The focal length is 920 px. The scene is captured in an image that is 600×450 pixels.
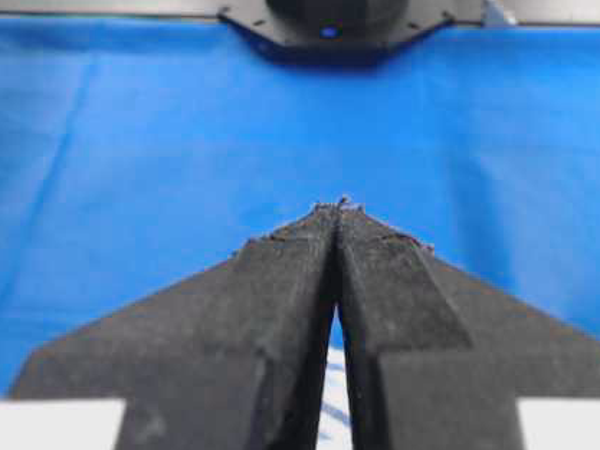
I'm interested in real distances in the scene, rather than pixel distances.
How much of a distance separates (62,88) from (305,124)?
0.704 feet

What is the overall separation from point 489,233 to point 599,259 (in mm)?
501

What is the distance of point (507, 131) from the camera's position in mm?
730

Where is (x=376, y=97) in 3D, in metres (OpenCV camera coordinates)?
(0.064, -0.108, 0.770)

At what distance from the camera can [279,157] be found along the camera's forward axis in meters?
0.697

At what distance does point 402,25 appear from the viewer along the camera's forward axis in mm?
828

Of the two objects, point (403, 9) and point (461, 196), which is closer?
point (461, 196)

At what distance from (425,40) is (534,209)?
0.256 metres

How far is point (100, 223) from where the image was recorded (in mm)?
625

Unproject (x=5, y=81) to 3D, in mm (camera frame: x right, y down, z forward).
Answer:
(-255, -124, 794)

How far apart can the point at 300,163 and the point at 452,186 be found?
0.116m

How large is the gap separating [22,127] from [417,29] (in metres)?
0.355

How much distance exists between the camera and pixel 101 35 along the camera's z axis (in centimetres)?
84.3

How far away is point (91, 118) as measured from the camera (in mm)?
744

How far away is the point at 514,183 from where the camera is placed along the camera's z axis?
2.200 ft

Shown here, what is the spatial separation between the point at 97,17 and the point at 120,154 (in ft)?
0.712

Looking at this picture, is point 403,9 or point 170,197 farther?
point 403,9

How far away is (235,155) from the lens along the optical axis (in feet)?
2.292

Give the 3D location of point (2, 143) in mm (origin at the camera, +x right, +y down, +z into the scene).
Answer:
(-230, -64, 712)

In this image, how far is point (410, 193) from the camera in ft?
2.160
